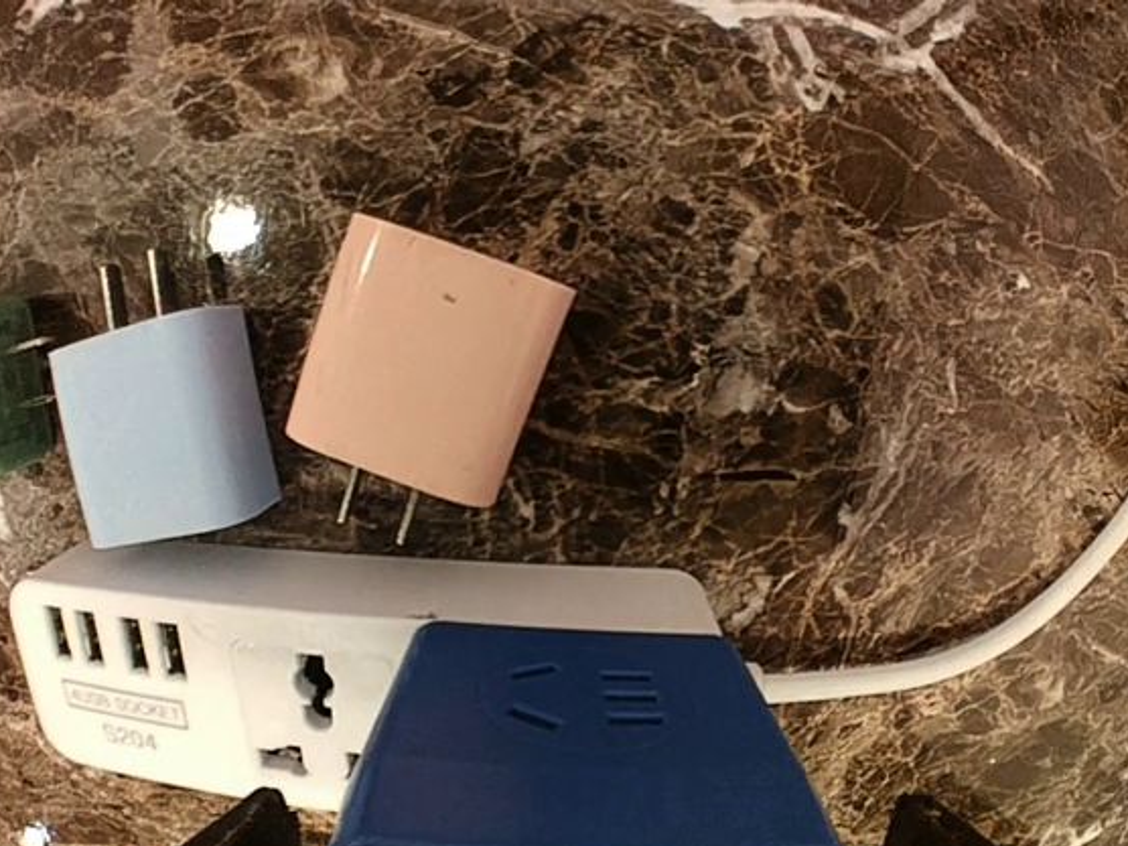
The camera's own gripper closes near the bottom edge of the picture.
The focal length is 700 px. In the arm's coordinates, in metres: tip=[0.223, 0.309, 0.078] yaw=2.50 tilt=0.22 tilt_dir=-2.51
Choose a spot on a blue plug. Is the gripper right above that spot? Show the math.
Blue plug: pixel (581, 794)
Where the gripper would land: (576, 647)
Gap right in the image ≈ -0.002 m
Gap up in the image ≈ 0.020 m, after correcting for the viewing angle (in raw pixels, the point is below the landing spot)
Image right, in the arm's axes = (cos(yaw), sin(yaw)) = (cos(2.50), sin(2.50)) = (-0.801, 0.598)
Image up, in the arm's axes = (-sin(yaw), cos(yaw)) = (-0.598, -0.801)
Move = gap right * image right + gap up * image up = -0.002 * (-0.801, 0.598) + 0.020 * (-0.598, -0.801) = (-0.010, -0.017) m
Target = tip + move = (0.223, 0.309) + (-0.010, -0.017) = (0.213, 0.292) m
Length of the move = sqrt((-0.010)^2 + (-0.017)^2) = 0.01972 m
Lined up (within 0.02 m)? 0.01972 < 0.02, so yes
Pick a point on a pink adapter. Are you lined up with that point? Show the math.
Pink adapter: pixel (431, 360)
Where the gripper would land: (576, 647)
Gap right in the image ≈ -0.025 m
Gap up in the image ≈ 0.066 m
Image right, in the arm's axes = (cos(yaw), sin(yaw)) = (cos(2.50), sin(2.50)) = (-0.801, 0.598)
Image up, in the arm's axes = (-sin(yaw), cos(yaw)) = (-0.598, -0.801)
Move = gap right * image right + gap up * image up = -0.025 * (-0.801, 0.598) + 0.066 * (-0.598, -0.801) = (-0.019, -0.068) m
Target = tip + move = (0.223, 0.309) + (-0.019, -0.068) = (0.204, 0.241) m
Length of the move = sqrt((-0.019)^2 + (-0.068)^2) = 0.071 m
Lined up (within 0.02 m)? 0.071 >= 0.02, so no
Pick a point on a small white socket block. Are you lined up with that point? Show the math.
Small white socket block: pixel (187, 619)
Where the gripper would land: (576, 647)
Gap right in the image ≈ -0.078 m
Gap up in the image ≈ 0.019 m
Image right, in the arm's axes = (cos(yaw), sin(yaw)) = (cos(2.50), sin(2.50)) = (-0.801, 0.598)
Image up, in the arm's axes = (-sin(yaw), cos(yaw)) = (-0.598, -0.801)
Move = gap right * image right + gap up * image up = -0.078 * (-0.801, 0.598) + 0.019 * (-0.598, -0.801) = (0.051, -0.062) m
Target = tip + move = (0.223, 0.309) + (0.051, -0.062) = (0.274, 0.247) m
Length of the move = sqrt(0.051^2 + (-0.062)^2) = 0.080 m
Lined up (within 0.02 m)? 0.080 >= 0.02, so no
